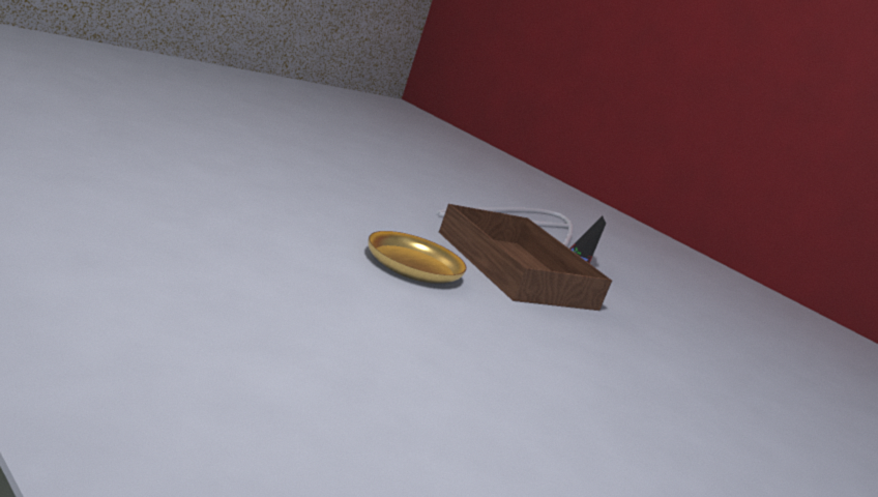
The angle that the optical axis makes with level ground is 17°.
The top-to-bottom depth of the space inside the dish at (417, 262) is 1.3 cm.
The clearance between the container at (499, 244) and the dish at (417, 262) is 4.0 cm.
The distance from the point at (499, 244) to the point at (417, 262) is 19.2 cm.
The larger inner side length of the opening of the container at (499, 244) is 17.3 cm.
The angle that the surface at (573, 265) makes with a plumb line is 0°.
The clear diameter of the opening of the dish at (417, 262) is 10.2 cm.
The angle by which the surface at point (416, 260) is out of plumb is 90°.
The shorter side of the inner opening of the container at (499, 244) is 11.5 cm.
